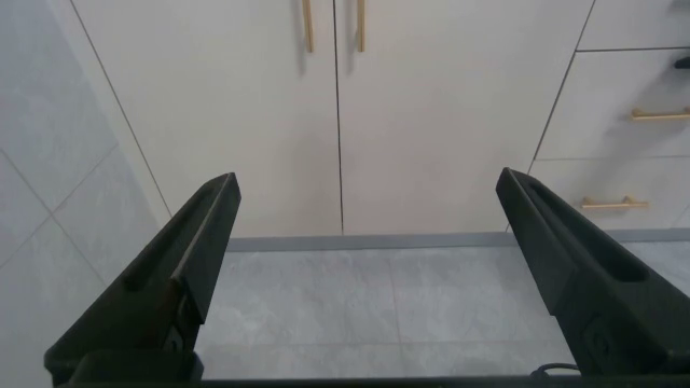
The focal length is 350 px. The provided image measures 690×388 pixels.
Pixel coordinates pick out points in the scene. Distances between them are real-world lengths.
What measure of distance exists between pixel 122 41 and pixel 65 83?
0.112 meters

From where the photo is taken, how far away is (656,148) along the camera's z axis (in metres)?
0.748

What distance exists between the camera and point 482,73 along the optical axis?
24.52 inches

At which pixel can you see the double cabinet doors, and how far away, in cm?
[334,107], 66.3 cm

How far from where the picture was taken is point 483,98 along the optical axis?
2.152 ft

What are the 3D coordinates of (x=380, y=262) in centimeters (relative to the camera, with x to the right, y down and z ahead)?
(10.4, 17.7, 97.6)

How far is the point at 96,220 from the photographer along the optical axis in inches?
24.55

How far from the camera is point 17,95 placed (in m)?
0.479

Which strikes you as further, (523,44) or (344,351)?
(344,351)

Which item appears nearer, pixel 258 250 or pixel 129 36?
pixel 129 36

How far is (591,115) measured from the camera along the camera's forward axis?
0.686 meters

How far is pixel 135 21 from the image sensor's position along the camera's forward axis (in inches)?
21.78

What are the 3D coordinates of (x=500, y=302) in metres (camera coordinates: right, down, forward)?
(0.396, 0.259, 0.874)

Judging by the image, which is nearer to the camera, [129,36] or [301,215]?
[129,36]

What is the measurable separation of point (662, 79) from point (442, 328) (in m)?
0.667

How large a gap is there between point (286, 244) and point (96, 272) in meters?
0.466

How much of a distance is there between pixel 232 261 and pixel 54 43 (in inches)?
24.73

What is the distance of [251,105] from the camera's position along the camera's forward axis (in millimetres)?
654
